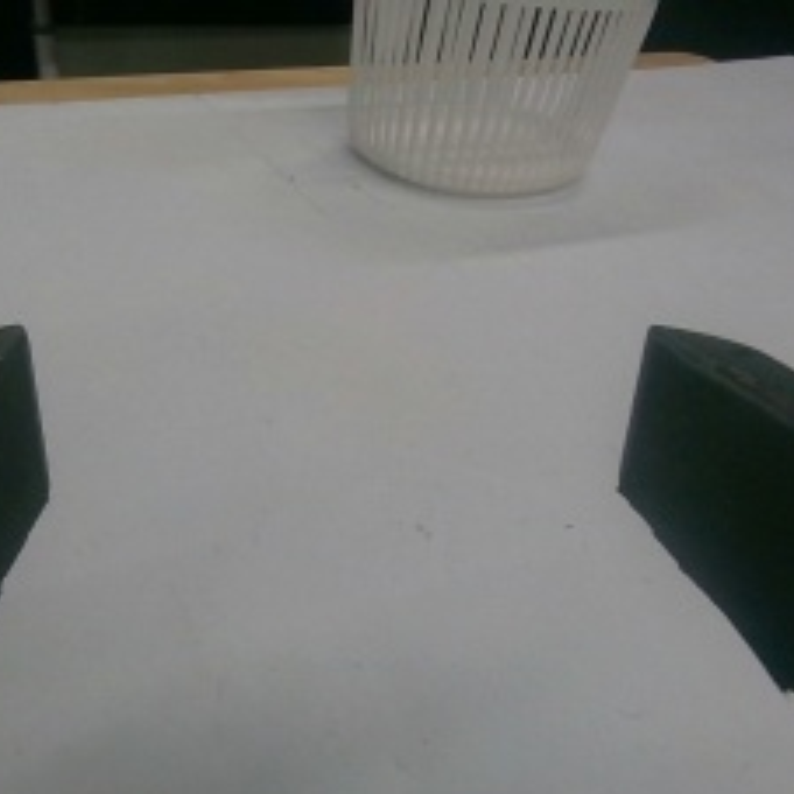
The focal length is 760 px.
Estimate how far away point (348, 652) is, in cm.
16.1
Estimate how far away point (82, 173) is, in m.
0.332
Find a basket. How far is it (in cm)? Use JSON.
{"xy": [491, 78], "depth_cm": 31.2}
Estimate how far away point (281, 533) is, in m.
0.185
